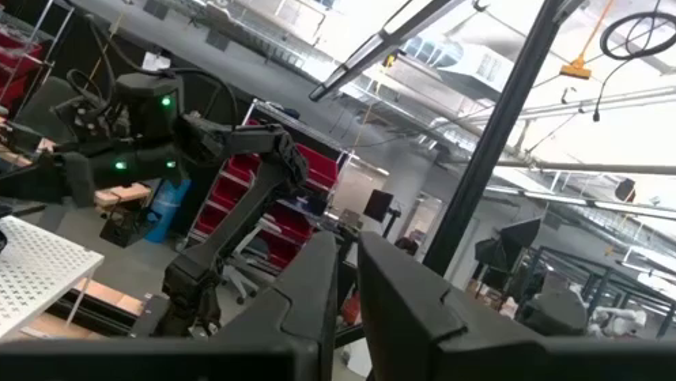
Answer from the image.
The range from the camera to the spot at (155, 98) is 0.5 m.
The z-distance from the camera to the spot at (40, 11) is 3.4 m.
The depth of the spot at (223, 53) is 4.5 m.
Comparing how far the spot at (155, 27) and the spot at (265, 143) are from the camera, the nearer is the spot at (265, 143).
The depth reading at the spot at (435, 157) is 5.0 m.
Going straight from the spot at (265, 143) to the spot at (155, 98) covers 0.2 m.
